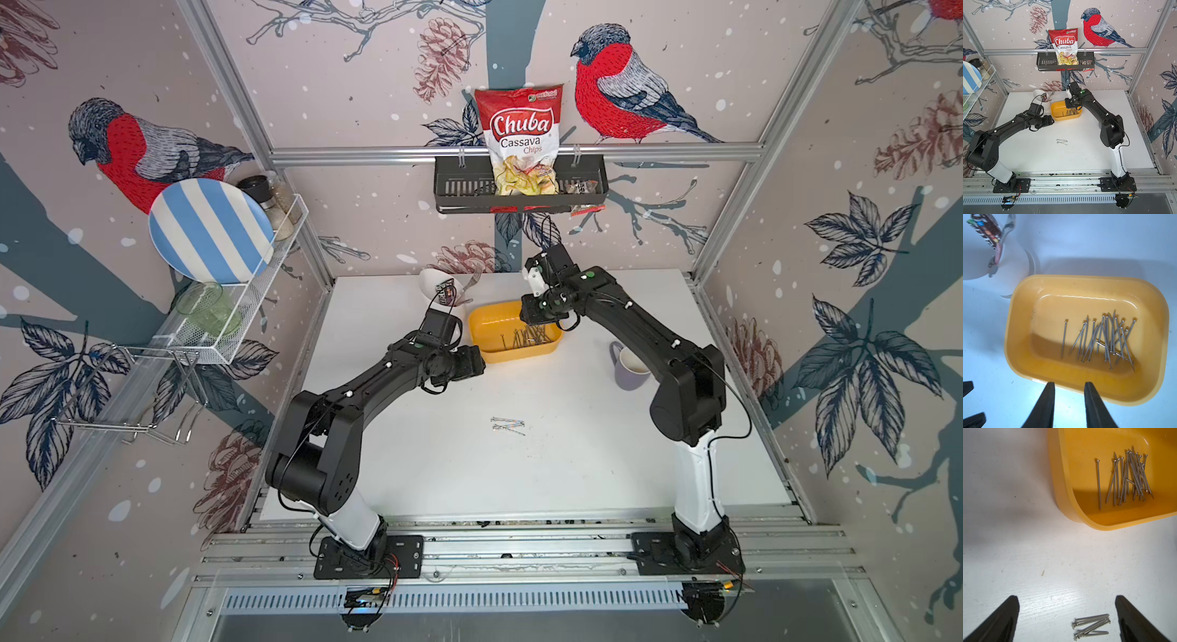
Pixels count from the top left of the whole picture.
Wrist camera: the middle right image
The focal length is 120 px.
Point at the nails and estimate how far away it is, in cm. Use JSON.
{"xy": [1099, 340], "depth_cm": 22.9}
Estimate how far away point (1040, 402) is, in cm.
7.2
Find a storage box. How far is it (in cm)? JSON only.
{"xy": [1016, 317], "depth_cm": 22.1}
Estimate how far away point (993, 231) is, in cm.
19.2
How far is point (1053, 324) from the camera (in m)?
0.256
